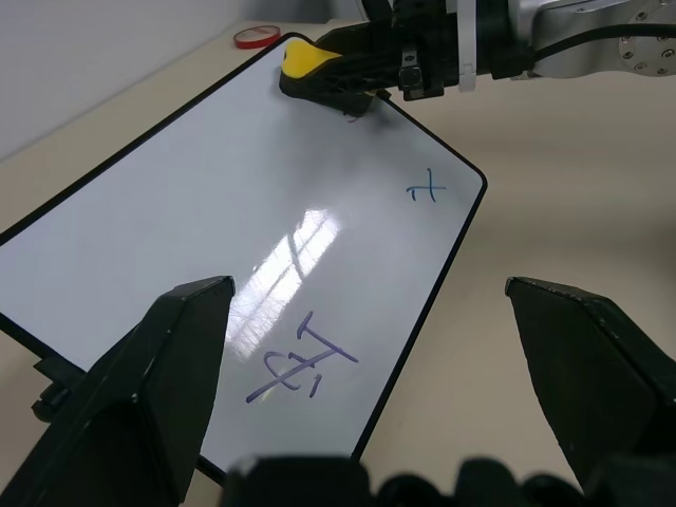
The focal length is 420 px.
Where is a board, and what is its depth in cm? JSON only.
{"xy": [334, 216], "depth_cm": 27.6}
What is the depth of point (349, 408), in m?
0.225
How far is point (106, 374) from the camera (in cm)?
6.2
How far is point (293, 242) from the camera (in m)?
0.253
